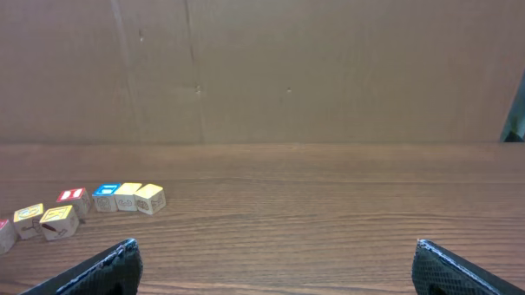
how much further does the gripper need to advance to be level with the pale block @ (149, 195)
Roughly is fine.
26 cm.
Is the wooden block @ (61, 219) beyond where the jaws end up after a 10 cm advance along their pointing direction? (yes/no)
Yes.
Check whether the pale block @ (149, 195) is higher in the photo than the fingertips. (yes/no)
Yes.
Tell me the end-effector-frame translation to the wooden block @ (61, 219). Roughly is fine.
Left by 27 cm, down by 15 cm and forward by 21 cm.
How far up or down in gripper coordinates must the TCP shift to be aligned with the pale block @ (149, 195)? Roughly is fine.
Down by 15 cm.
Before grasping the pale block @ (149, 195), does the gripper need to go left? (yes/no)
Yes.
